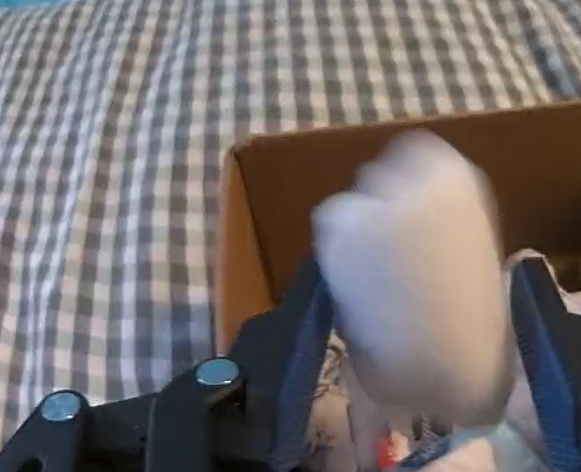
- Which is closest to the camera between the open cardboard box at (249,196) and point (122,111)?
- Closer: the open cardboard box at (249,196)
- Is the point at (418,274) more than 240 millimeters from where the picture was taken?
- no
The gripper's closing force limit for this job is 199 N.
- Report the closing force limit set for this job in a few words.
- 199 N
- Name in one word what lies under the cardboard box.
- Cloth
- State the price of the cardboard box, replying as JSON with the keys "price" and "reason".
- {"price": null, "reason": "The photo does not show what the box cost."}
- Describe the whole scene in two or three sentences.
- A dark gripper with blue pads is around a blurry, soft-looking white item above an open cardboard box. The box holds a jumble of other items that are only partly visible. It rests on a checked cloth in grey and white.
